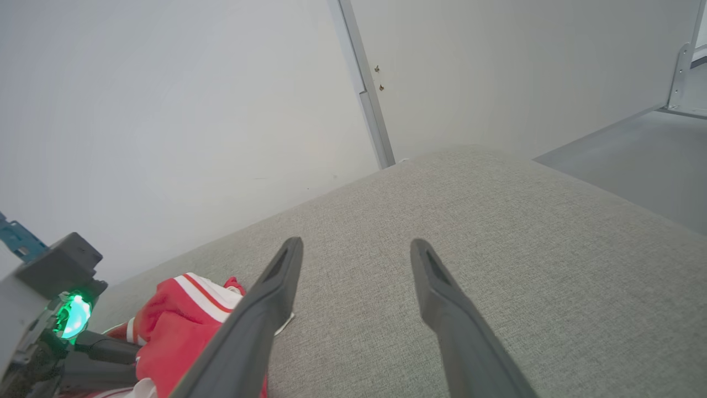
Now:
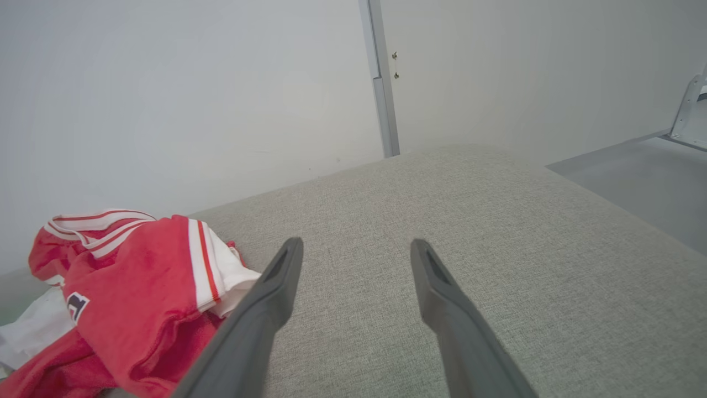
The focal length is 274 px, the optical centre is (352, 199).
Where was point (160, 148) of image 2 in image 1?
[161, 188]
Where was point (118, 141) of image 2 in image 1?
[121, 186]
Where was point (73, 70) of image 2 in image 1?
[71, 125]
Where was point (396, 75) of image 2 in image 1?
[381, 87]
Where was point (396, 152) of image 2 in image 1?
[391, 163]
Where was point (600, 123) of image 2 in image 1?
[593, 105]
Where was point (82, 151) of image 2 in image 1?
[88, 200]
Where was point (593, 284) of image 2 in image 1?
[588, 282]
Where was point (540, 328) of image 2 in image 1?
[537, 333]
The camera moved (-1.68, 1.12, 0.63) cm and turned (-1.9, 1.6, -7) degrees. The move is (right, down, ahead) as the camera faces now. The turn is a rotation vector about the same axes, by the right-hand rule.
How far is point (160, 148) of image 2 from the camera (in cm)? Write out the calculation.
In image 1: (161, 188)
Lens distortion: small
With the camera's turn undone = (161, 188) rotated by (1.9, -1.6, 7) degrees = (152, 154)
Disparity in x = 152 - 160 = -8 px, too small to triangulate
Estimated depth ≈ 49.9 cm
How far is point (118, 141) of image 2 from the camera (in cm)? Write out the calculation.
In image 1: (121, 186)
Lens distortion: small
With the camera's turn undone = (121, 186) rotated by (1.9, -1.6, 7) degrees = (111, 147)
Disparity in x = 111 - 118 = -7 px, too small to triangulate
Estimated depth ≈ 47.7 cm
